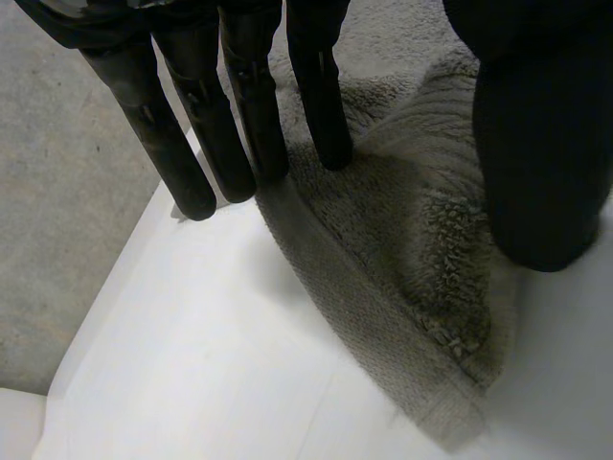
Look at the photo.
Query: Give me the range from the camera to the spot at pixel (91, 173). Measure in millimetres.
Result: 559 mm
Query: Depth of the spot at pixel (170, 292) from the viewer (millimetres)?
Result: 301 mm
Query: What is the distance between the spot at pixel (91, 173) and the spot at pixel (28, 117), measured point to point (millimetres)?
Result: 104 mm
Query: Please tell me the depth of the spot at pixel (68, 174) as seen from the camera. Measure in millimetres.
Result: 543 mm
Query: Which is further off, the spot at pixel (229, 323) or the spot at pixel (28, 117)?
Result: the spot at pixel (28, 117)
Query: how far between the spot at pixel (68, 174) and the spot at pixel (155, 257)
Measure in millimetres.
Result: 266 mm
